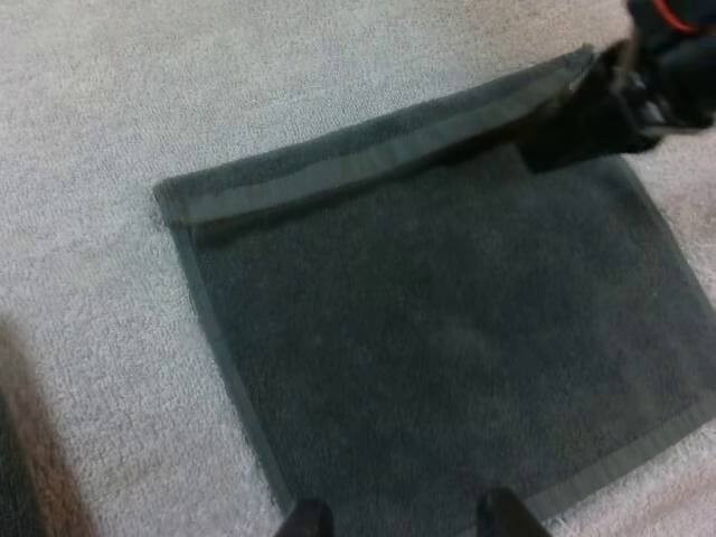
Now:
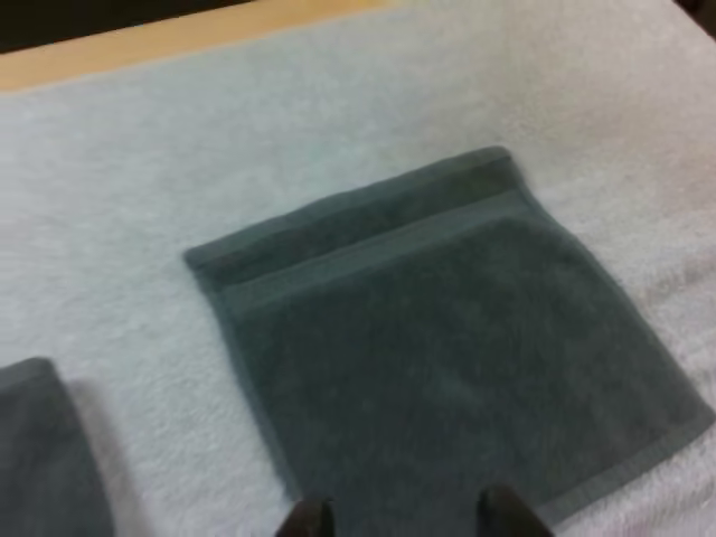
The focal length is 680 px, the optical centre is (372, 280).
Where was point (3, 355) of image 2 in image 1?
out of view
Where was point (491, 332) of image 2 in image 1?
[512, 270]
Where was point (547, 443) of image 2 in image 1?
[568, 409]
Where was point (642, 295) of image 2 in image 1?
[686, 230]
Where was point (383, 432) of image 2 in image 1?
[379, 392]
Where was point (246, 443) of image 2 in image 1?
[211, 402]
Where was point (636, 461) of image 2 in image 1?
[664, 433]
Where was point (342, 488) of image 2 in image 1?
[329, 460]
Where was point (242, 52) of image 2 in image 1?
out of view
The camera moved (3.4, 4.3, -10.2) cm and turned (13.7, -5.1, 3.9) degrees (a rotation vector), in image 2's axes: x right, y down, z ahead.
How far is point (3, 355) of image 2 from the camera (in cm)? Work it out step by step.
In image 1: out of view, so can't triangulate
Estimated depth ≈ 43.0 cm
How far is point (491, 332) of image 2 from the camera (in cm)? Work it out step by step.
In image 1: (512, 270)
Lens distortion: small
Corrected for the turn = (512, 270) rotated by (-13.7, 5.1, -3.9) degrees = (586, 425)
Disparity in x = 586 - 491 = 95 px
Pixels from centre = 586 - 372 = 214 px
Depth = (focal length × move right - pixels from centre × move ahead) / disparity = (680 × 3.4 - 214 × (-10.2)) / 95 = (2312 - (-2182.8)) / 95 = 4494.8 / 95 = 47.3 cm
